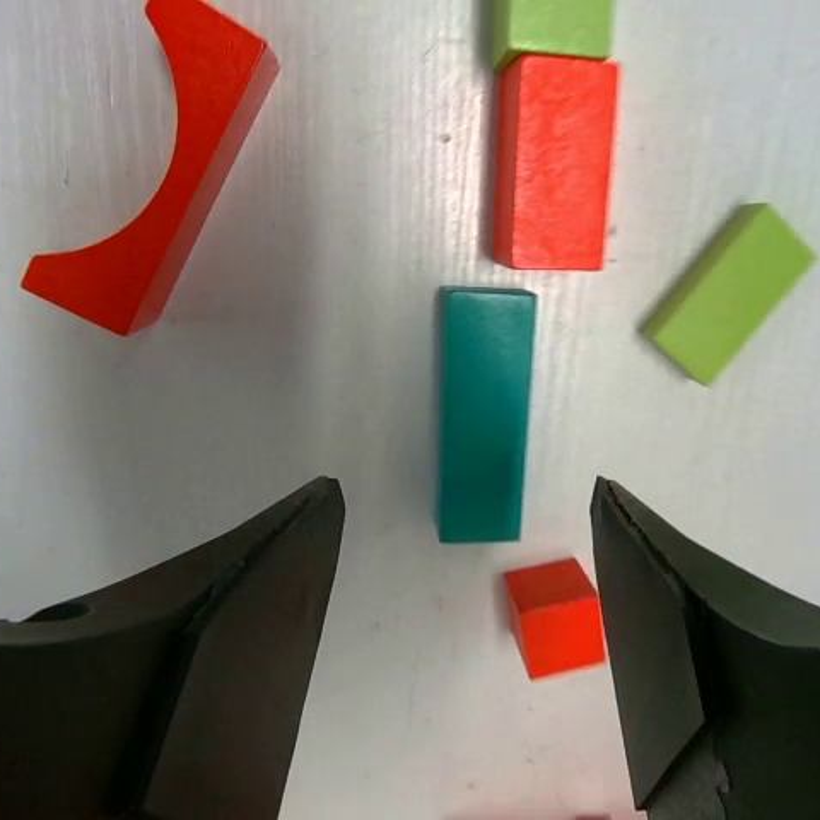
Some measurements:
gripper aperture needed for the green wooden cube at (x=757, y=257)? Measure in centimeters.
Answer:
about 2.7cm
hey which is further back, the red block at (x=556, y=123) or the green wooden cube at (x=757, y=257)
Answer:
the green wooden cube
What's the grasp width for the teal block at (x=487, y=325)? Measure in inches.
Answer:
about 1.0in
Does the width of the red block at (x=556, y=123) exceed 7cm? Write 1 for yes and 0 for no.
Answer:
0
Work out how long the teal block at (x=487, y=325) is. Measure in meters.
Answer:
about 0.075m
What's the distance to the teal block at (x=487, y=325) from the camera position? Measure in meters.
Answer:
about 0.185m
